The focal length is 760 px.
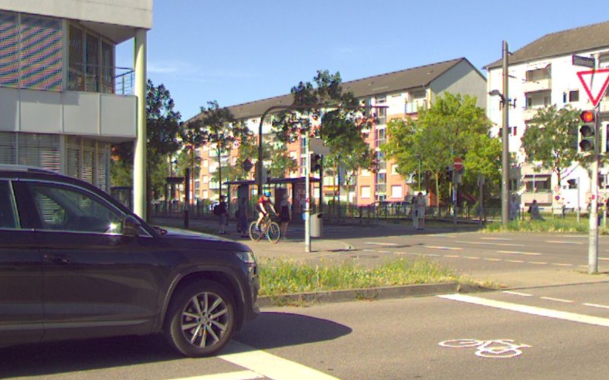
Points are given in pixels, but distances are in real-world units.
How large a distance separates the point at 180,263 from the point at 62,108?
18000 mm

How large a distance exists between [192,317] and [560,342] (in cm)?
375

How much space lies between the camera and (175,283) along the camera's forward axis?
673 cm

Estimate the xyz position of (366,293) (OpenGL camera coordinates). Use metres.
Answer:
(0.86, -1.41, -10.87)

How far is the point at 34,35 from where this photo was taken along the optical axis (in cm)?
2318

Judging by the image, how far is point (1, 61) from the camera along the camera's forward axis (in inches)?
883

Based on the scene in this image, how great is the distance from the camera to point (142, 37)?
81.6 ft

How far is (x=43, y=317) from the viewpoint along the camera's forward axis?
19.6 ft

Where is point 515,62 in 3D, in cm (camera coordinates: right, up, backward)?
(2102, 1228, -7855)

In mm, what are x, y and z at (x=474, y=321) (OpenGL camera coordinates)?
(1922, -1456, -8893)

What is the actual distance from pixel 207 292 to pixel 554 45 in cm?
7386

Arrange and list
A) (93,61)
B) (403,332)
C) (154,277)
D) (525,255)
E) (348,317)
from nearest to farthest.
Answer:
(154,277) → (403,332) → (348,317) → (525,255) → (93,61)

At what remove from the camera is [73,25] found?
2623cm

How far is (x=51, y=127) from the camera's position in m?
23.3

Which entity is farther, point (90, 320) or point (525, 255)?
point (525, 255)

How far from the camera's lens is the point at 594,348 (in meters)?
7.72

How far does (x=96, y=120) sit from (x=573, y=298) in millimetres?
16961

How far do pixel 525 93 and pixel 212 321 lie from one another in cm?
7648

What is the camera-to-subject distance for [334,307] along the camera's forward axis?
9641 millimetres

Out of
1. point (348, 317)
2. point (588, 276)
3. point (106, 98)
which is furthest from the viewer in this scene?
point (106, 98)

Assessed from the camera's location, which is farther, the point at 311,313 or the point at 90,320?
the point at 311,313

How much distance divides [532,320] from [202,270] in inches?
166
